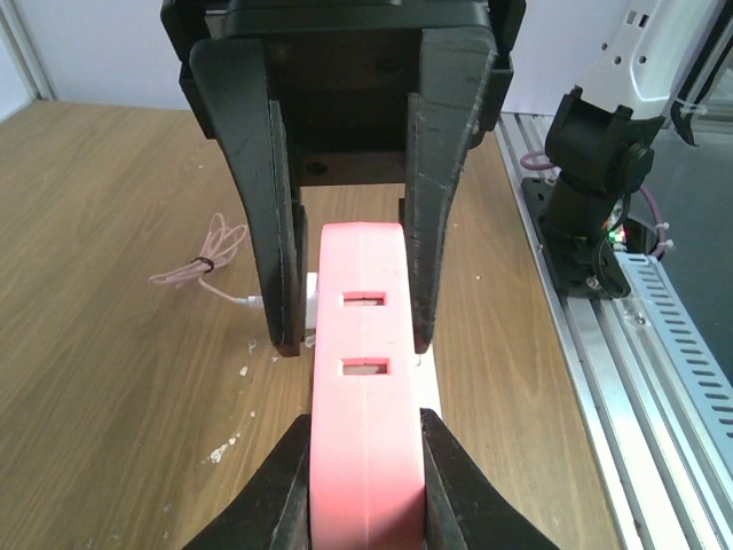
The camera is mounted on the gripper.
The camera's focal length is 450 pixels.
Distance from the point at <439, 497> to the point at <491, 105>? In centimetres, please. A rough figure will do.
My estimate is 12 cm.
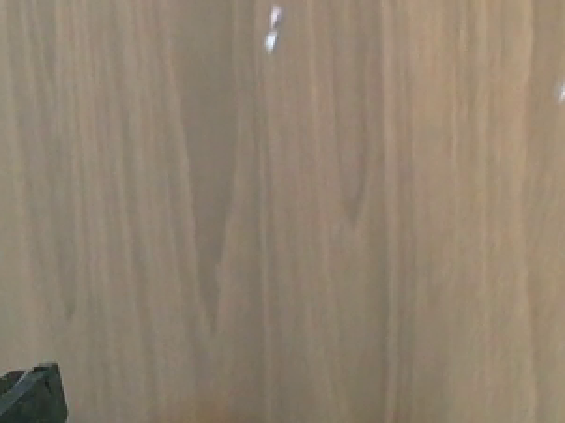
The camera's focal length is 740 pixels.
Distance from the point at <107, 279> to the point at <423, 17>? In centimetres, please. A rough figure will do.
My estimate is 20 cm.
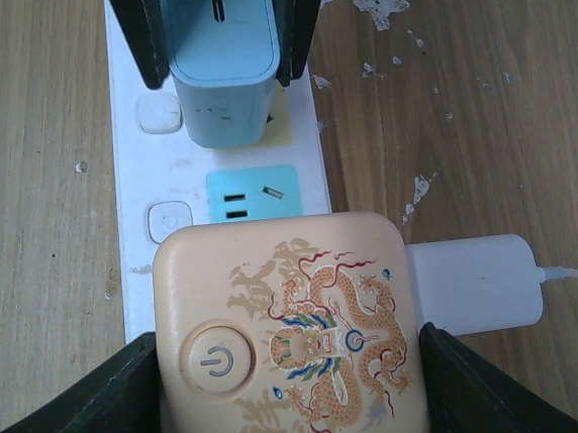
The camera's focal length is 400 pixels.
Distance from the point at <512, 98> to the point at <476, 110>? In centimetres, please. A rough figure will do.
My estimate is 2 cm.
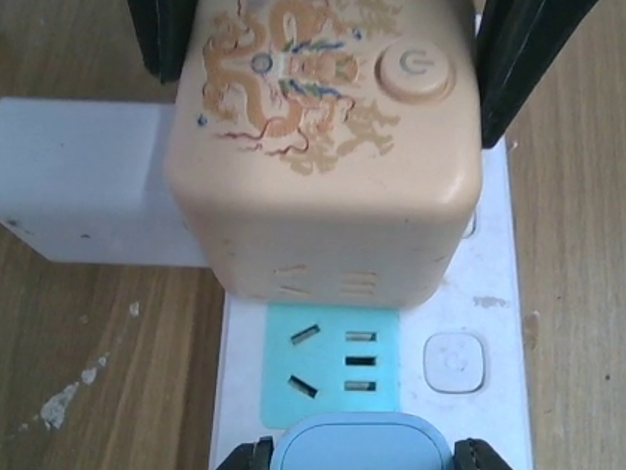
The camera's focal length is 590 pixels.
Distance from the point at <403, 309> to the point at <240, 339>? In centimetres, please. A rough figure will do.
My estimate is 4 cm.
